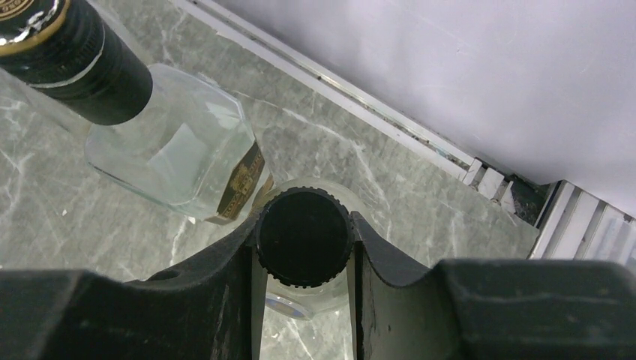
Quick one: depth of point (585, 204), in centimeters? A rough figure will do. around 35 cm
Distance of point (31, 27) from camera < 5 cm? nope
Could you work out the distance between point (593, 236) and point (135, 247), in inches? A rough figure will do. around 19 in
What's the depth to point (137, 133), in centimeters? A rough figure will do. around 13 cm
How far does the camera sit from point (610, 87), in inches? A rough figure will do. around 9 in
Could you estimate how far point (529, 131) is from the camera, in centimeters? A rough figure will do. around 32 cm
